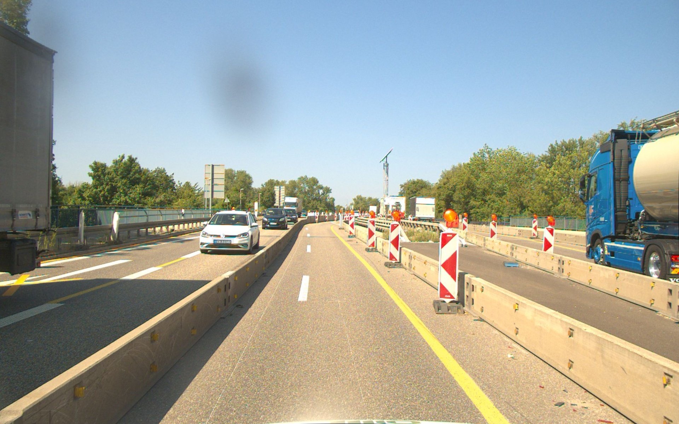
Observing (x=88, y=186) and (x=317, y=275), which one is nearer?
(x=317, y=275)

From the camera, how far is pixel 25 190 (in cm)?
892

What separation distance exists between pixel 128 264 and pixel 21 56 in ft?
25.7

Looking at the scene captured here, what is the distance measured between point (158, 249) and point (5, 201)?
1308 centimetres

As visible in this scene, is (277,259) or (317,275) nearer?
(317,275)

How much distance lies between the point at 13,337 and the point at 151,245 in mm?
16780

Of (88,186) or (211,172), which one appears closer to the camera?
(88,186)

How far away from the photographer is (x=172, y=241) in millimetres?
25972

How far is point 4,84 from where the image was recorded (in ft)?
27.1

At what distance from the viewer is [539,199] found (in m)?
65.4

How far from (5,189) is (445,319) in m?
6.61

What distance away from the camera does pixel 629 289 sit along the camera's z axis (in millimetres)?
10741

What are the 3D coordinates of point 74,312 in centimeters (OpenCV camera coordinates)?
(-388, 143, 820)

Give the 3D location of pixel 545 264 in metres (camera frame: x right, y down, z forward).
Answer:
(5.80, 1.55, 16.54)

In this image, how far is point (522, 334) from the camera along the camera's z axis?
6710mm

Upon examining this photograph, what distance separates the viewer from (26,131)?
28.9 ft

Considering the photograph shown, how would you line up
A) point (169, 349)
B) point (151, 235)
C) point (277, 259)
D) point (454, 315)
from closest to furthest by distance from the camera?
1. point (169, 349)
2. point (454, 315)
3. point (277, 259)
4. point (151, 235)

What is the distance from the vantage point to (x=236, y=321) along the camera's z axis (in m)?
7.83

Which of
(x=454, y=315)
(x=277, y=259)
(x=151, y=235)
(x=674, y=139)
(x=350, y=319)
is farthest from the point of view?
(x=151, y=235)

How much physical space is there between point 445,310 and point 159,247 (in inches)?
627

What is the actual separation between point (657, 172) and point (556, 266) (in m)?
3.49

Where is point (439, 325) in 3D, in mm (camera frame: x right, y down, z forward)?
(1284, 1515, 7777)

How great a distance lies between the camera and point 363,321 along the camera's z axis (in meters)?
7.90
